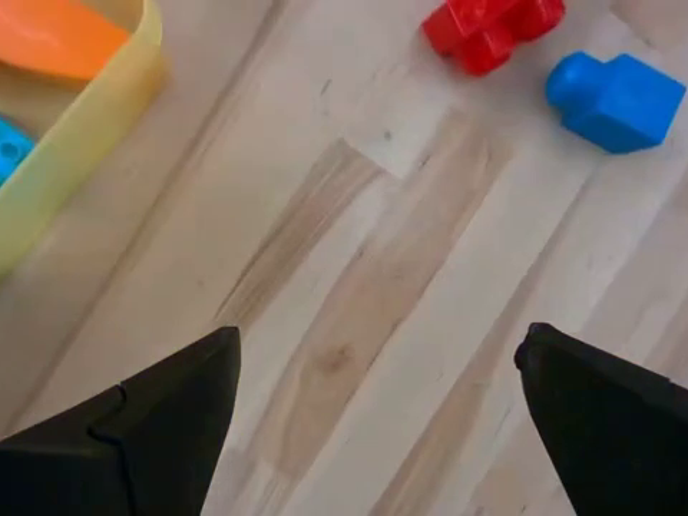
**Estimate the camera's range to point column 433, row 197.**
Approx. 24.9 cm

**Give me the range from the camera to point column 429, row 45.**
Approx. 24.2 cm

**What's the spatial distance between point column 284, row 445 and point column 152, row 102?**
Approx. 19.0 cm

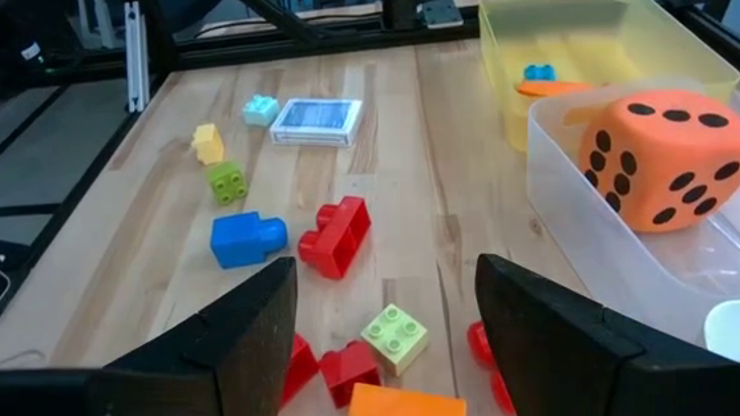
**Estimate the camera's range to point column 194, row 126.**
Approx. 53.2 cm

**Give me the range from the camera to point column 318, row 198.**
Approx. 41.2 cm

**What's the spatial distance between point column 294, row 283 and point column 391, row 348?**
Approx. 18.8 cm

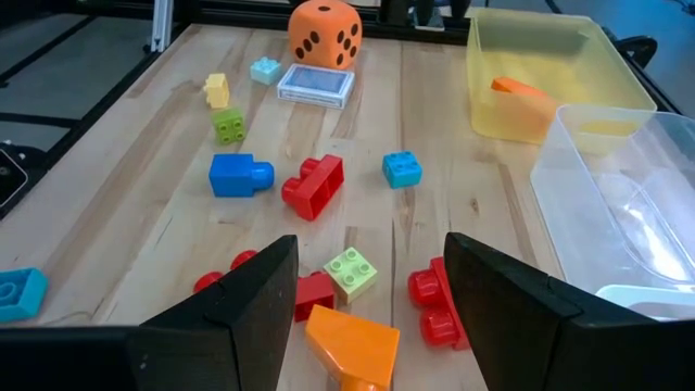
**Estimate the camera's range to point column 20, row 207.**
Approx. 33.3 cm

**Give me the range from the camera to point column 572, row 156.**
Approx. 30.9 cm

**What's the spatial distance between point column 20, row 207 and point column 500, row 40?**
Approx. 67.1 cm

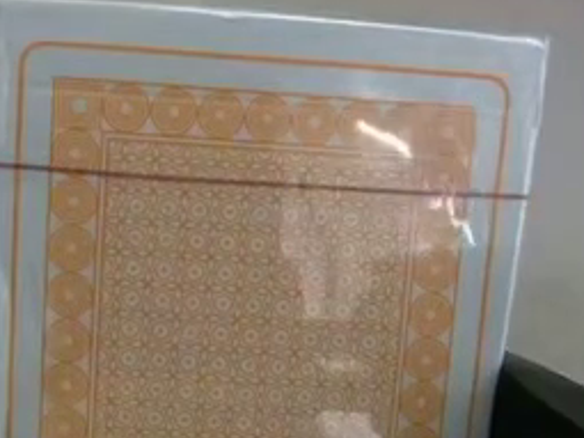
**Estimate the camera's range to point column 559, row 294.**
Approx. 20.5 cm

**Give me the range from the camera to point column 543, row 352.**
Approx. 20.3 cm

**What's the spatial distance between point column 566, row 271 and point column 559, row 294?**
Approx. 0.6 cm

